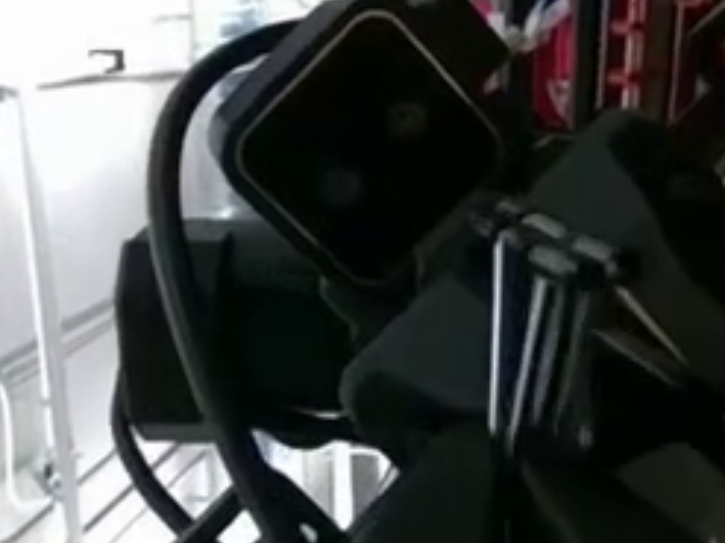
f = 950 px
What distance is the spot at 57,253 from the camera at?
Options: 12.93 m | 3.50 m | 8.36 m | 5.41 m
Answer: 3.50 m
What's the range from the camera to the spot at 479,51?
Options: 0.39 m | 0.10 m | 0.19 m
Answer: 0.19 m
Is the spot at 60,339 at less than 4.5 m from the camera?
Options: Yes | No
Answer: Yes
am i right that the spot at 556,418 is further from camera than the spot at 256,277
Options: Yes | No
Answer: No
Camera-to-spot at 74,453 range?
Options: 11.29 m | 3.45 m | 6.24 m
Answer: 3.45 m
How far from the camera would you say the spot at 606,80 is?
Options: 5.10 m | 2.06 m | 3.24 m | 8.03 m
Answer: 2.06 m
Could you tell me how far apart the spot at 606,80 and the spot at 57,253 really are?
Options: 3.80 m | 2.21 m
Answer: 2.21 m
Next, the distance between the spot at 60,339 and the spot at 256,277.
Options: 3.35 m | 16.04 m | 7.33 m
Answer: 3.35 m
